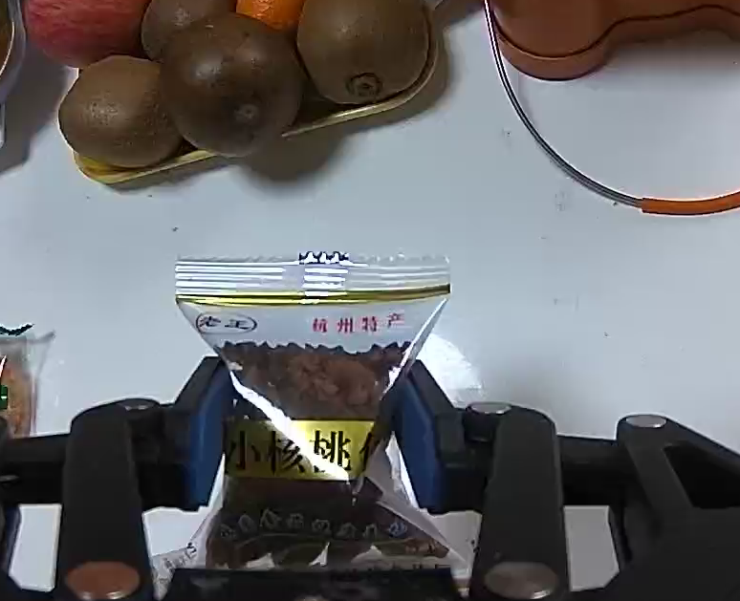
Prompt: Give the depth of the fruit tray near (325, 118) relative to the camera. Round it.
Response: about 30cm

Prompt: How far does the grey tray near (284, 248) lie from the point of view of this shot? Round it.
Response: I can't see the grey tray here.

